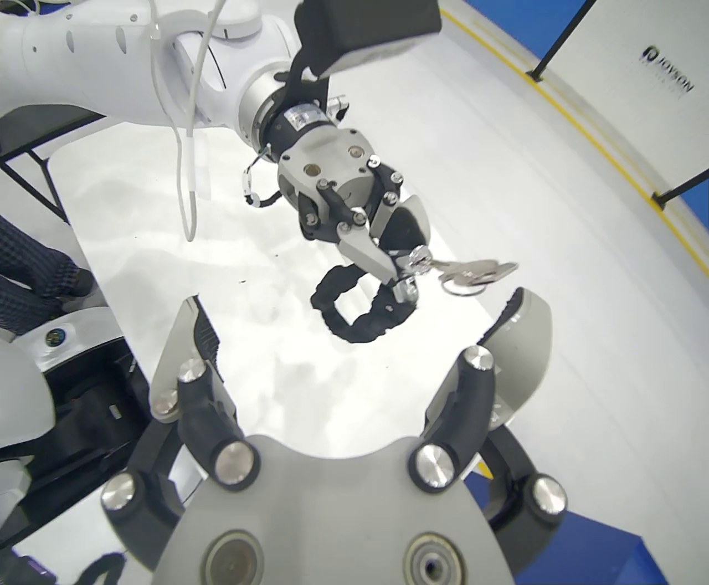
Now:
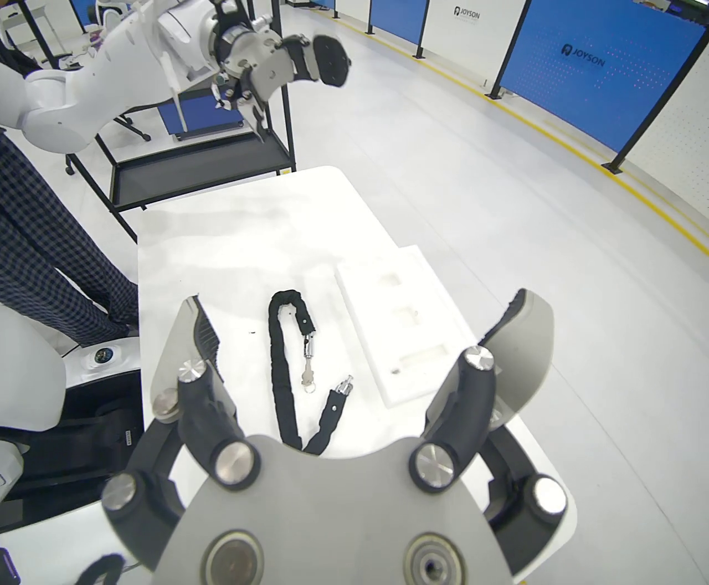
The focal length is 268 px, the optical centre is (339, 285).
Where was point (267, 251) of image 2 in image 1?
[231, 191]
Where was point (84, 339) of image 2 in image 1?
[17, 325]
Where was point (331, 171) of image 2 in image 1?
hidden
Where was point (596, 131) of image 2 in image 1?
[524, 40]
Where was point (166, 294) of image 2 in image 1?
[124, 257]
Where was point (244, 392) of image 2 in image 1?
[253, 342]
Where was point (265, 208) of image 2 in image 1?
[210, 138]
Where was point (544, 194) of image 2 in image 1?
[477, 109]
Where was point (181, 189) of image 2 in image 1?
[82, 121]
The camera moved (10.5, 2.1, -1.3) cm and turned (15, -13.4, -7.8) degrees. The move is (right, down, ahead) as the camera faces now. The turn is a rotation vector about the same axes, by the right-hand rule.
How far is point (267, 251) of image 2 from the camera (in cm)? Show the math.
Match in image 1: (231, 191)
Lens distortion: small
With the camera's turn undone = (231, 191) rotated by (-15, 13.4, 7.8) degrees = (310, 260)
Parallax in x = 310 − 267 = 43 px
Pixels from centre = 310 − 339 = -29 px
Depth = (focal length × move right − pixels from centre × move ahead) / parallax = (268 × 10.5 − (-29) × (-1.3)) / 43 = (2814 − 37.7) / 43 = 2776.3 / 43 = 64.6 cm
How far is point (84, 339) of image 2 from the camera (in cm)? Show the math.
Match in image 1: (17, 325)
Lens distortion: too large to triangulate
Depth by eye ≈ 90.2 cm
